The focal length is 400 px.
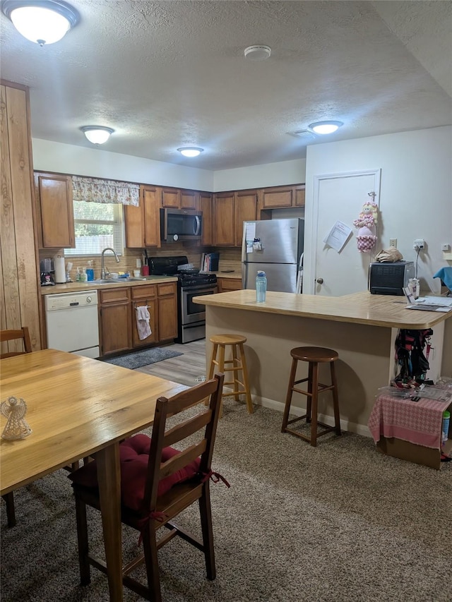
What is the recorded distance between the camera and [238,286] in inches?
237

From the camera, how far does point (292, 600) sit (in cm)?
153

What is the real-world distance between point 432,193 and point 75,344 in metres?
4.09

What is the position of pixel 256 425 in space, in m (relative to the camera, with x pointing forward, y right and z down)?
(3.03, 0.22, 0.93)

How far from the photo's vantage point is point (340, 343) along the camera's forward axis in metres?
2.96

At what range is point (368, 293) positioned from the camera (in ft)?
12.6

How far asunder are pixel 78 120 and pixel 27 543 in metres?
3.40

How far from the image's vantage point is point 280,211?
20.1ft

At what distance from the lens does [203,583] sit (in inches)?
63.7

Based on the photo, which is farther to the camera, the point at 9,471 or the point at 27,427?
the point at 27,427

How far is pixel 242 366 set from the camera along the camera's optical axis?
3203 millimetres

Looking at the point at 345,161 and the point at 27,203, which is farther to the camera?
the point at 345,161

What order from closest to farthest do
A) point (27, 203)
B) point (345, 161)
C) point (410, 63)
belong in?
point (410, 63)
point (27, 203)
point (345, 161)

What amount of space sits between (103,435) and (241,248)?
5.39 m

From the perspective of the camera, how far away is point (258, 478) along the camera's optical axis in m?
2.34

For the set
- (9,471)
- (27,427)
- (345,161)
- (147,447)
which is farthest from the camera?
(345,161)

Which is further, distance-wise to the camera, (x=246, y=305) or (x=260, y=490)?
(x=246, y=305)

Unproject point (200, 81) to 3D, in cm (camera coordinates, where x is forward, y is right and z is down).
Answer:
(287, -18, -156)

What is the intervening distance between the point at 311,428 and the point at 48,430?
6.28 ft

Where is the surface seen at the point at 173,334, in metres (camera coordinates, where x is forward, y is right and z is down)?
(5.62, -0.73, 0.46)

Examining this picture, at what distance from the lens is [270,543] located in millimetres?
1831

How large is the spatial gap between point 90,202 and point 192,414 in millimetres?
3189

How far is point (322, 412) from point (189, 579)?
1.72m
